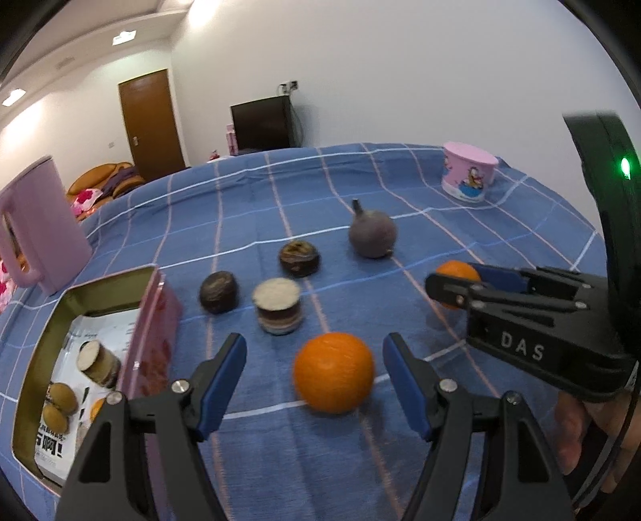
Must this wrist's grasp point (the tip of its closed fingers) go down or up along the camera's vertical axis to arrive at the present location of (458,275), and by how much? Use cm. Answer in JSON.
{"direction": "up", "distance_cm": 3.4}

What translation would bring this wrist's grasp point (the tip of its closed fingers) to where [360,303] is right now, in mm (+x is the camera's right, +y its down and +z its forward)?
(38, -11, 65)

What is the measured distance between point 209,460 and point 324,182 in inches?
15.18

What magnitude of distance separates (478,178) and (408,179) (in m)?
0.129

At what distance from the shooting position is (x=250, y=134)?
1688 mm

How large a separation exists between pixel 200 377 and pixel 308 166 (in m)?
0.369

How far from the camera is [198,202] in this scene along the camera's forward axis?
35.2cm

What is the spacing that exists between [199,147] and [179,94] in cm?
117.7

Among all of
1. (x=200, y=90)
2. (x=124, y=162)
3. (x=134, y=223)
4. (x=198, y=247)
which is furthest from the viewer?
(x=124, y=162)

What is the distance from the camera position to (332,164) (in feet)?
1.250

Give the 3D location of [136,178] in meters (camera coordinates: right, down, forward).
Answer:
(-2.327, -1.260, 2.414)

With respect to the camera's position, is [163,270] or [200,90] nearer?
[163,270]

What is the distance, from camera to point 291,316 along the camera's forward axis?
16.8cm

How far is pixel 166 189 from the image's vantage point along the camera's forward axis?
35.0cm

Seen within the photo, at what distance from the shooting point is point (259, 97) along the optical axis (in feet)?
5.300

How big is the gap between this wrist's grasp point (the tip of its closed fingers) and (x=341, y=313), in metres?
0.063

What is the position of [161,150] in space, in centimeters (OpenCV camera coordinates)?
(-258.9, -209.3, 318.4)

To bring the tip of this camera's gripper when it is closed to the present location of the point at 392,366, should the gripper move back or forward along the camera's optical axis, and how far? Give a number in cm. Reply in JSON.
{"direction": "back", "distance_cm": 3.2}

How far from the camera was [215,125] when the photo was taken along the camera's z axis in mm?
2363

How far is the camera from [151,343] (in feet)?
0.448

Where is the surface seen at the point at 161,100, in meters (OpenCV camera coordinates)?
(-2.531, -2.884, 2.697)

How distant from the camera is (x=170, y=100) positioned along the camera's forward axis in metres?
2.823

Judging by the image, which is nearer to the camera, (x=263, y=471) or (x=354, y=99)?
(x=263, y=471)

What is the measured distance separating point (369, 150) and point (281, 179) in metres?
0.169

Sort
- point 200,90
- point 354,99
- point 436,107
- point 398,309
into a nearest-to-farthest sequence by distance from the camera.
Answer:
point 398,309, point 436,107, point 354,99, point 200,90

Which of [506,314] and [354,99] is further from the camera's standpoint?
[354,99]

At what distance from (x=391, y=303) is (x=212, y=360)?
0.146m
